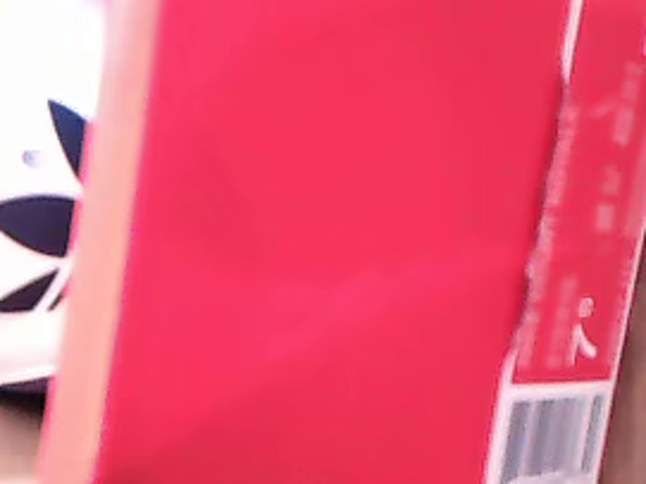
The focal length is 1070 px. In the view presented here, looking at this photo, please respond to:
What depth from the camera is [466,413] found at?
125 millimetres

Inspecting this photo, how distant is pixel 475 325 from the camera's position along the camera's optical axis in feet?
0.40

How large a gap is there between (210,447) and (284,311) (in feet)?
0.05

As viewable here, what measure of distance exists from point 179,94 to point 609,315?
0.307 feet

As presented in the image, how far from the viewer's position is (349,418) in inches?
4.15

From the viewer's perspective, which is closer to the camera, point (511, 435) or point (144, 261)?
point (144, 261)

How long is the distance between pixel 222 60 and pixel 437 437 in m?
0.05

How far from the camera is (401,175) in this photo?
0.11 metres

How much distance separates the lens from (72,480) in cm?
8.1

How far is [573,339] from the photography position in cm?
14.6

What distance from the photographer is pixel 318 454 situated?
0.10 m

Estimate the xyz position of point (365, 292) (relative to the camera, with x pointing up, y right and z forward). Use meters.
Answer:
(-0.005, 0.004, 0.104)

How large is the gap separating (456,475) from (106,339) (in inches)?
2.30

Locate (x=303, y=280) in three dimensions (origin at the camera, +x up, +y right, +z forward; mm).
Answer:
(-3, -2, 97)

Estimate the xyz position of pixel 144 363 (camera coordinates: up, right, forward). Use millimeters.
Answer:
(-9, -14, 83)

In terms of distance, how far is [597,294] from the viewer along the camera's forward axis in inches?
5.96

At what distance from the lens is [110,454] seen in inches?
3.21

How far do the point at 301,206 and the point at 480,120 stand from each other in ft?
0.10

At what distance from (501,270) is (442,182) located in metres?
0.02
